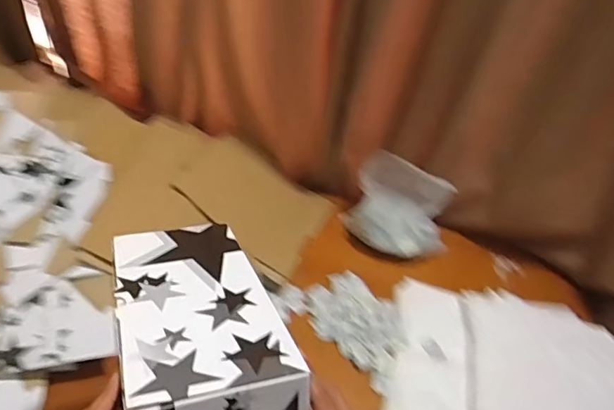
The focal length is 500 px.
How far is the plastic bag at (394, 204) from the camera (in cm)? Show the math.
Edge pixels: (346, 216), (442, 245)
Real size ≈ 21.7 cm
Size in the image = √((442 - 346)² + (245 - 216)²) = 100 px
Distance from the camera = focal length · real size / size in the image = 500 · 21.7 / 100 = 108.5 cm
